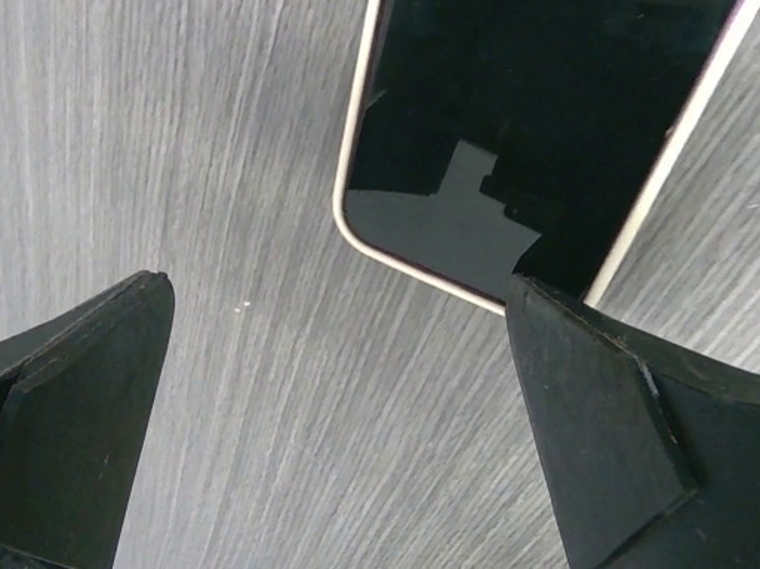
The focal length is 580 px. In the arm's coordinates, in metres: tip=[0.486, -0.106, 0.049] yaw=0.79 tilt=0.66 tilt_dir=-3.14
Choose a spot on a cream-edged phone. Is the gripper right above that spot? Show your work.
Cream-edged phone: pixel (559, 51)
Spot straight below the gripper: (374, 254)
Gap right in the image ~ 0.042 m
Gap up in the image ~ 0.060 m
Image right, in the arm's axes = (cos(yaw), sin(yaw)) = (cos(0.79), sin(0.79)) = (0.704, 0.710)
Image up, in the arm's axes = (-sin(yaw), cos(yaw)) = (-0.710, 0.704)
Move = gap right * image right + gap up * image up = 0.042 * (0.704, 0.710) + 0.060 * (-0.710, 0.704) = (-0.013, 0.072) m
Goal = tip + move = (0.486, -0.106) + (-0.013, 0.072) = (0.473, -0.034) m
Distance to move = sqrt((-0.013)**2 + 0.072**2) = 0.073 m
Lined up (within 0.02 m)? 0.073 >= 0.02, so no
